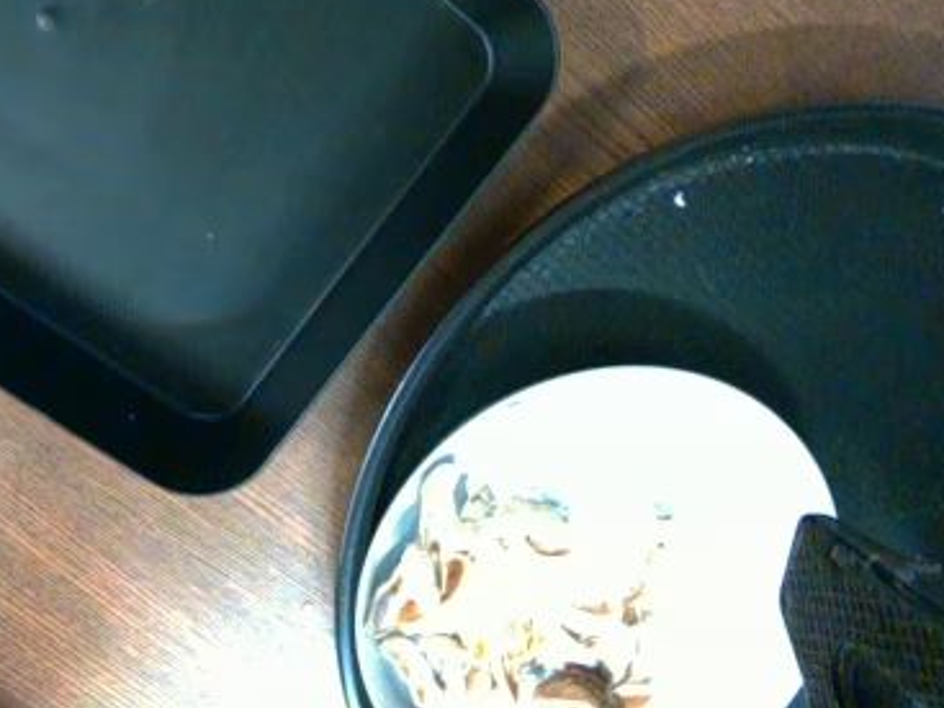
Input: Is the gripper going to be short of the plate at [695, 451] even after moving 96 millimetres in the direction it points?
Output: yes
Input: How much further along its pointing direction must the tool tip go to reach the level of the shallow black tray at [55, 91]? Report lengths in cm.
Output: 19.6
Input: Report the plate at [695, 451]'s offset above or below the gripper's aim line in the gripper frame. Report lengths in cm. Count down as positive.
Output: 12.8
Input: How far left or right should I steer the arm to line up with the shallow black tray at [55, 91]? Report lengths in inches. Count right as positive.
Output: -4.2
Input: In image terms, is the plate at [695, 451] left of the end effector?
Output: no
